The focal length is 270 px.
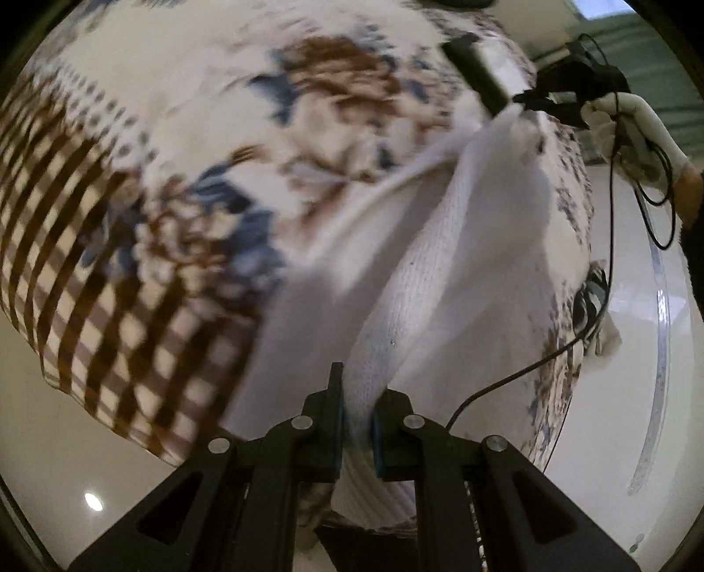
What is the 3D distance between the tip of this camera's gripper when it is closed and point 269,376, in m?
0.076

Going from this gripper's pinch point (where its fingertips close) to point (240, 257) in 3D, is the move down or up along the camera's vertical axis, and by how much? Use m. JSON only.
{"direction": "up", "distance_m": 0.062}

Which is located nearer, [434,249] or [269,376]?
[434,249]

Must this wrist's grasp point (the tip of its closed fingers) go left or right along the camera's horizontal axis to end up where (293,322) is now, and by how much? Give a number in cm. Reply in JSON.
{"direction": "left", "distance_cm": 4.2}

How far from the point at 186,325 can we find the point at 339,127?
0.208m

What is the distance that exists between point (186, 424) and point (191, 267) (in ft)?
0.348

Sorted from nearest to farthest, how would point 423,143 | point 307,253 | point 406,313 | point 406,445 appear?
1. point 406,445
2. point 406,313
3. point 307,253
4. point 423,143

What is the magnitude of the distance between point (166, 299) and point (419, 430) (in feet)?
0.532

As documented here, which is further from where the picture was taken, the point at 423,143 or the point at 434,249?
the point at 423,143

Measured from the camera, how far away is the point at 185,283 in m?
0.151

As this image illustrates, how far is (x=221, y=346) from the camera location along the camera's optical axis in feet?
0.530

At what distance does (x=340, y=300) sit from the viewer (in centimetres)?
20.4

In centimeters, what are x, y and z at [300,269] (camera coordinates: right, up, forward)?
(-3.8, 2.0, 19.2)

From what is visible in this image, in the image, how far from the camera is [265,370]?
0.175 metres

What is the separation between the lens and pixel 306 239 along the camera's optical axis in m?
0.195

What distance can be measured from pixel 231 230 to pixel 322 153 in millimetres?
101

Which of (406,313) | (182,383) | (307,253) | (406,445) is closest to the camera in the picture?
(406,445)

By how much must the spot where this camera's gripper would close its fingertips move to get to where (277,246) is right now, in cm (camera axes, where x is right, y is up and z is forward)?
(-5.4, 7.1, 5.3)

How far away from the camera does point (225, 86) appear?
156 mm

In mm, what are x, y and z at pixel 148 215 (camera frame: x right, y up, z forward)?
(-138, 55, 137)

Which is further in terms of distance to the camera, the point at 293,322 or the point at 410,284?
the point at 293,322

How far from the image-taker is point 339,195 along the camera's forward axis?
210 millimetres

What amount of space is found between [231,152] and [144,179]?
69 mm

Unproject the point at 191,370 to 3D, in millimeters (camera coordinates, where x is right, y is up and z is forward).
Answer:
(-106, -47, 150)

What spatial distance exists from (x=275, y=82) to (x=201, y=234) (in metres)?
0.157

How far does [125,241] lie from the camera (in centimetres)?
12.9

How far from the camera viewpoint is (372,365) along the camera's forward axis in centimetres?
9.9
